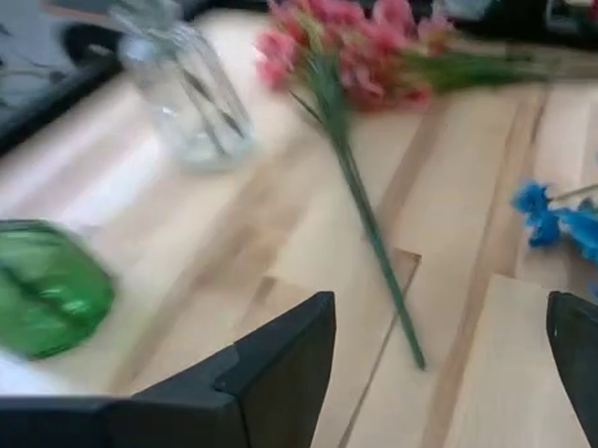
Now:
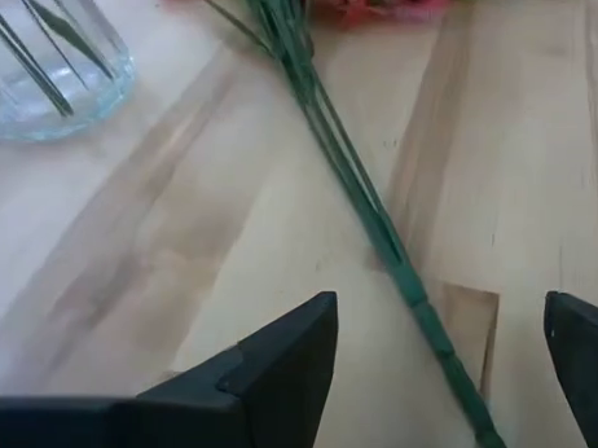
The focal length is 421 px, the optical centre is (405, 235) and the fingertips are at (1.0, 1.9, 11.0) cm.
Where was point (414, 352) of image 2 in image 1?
[376, 281]
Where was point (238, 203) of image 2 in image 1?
[302, 206]
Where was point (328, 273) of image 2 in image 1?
[343, 242]
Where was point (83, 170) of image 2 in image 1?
[226, 187]
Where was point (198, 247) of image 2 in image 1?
[280, 227]
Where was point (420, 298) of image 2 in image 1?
[383, 256]
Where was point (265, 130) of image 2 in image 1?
[319, 170]
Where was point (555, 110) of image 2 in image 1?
[480, 166]
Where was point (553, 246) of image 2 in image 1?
[455, 234]
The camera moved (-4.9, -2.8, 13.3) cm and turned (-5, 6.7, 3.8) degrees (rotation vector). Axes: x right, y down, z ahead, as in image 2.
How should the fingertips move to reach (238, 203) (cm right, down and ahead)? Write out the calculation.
Same point in image 1: (302, 206)
Lens distortion: small
Corrected for the turn = (302, 206) rotated by (5, -6.7, -3.8) degrees = (244, 176)
Disparity in y = 176 - 203 = -27 px
Pixels from centre = 176 - 235 = -59 px
Depth = (focal length × move down - pixels from centre × move ahead) / disparity = (421 × (-2.8) - (-59) × 13.3) / (-27) = (-1178.8 - (-784.7)) / (-27) = -394.1 / (-27) = 14.6 cm
Right of the camera = (x - centre x) × depth / focal length = (238 - 405) × 14.6 / 421 = -5.8 cm
Down from the camera = (y - centre y) × depth / focal length = (203 - 235) × 14.6 / 421 = -1.1 cm
Offset = (right, down, depth) - fingertips = (-5.8, -1.1, 14.6) - (1.0, 1.9, 11.0) = (-6.8, -3.0, 3.6) cm
Between the fingers? no
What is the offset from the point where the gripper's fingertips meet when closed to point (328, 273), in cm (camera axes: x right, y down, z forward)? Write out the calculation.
Same point in image 1: (343, 242)
Lens distortion: small
Corrected for the turn = (343, 242) rotated by (5, -6.7, -3.8) degrees = (291, 211)
Disparity in y = 211 - 273 = -62 px
Pixels from centre = 211 - 235 = -24 px
Depth = (focal length × move down - pixels from centre × move ahead) / disparity = (421 × (-2.8) - (-24) × 13.3) / (-62) = (-1178.8 - (-319.2)) / (-62) = -859.6 / (-62) = 13.9 cm
Right of the camera = (x - centre x) × depth / focal length = (328 - 405) × 13.9 / 421 = -2.5 cm
Down from the camera = (y - centre y) × depth / focal length = (273 - 235) × 13.9 / 421 = 1.3 cm
Offset = (right, down, depth) - fingertips = (-2.5, 1.3, 13.9) - (1.0, 1.9, 11.0) = (-3.5, -0.6, 2.9) cm
Between the fingers? no
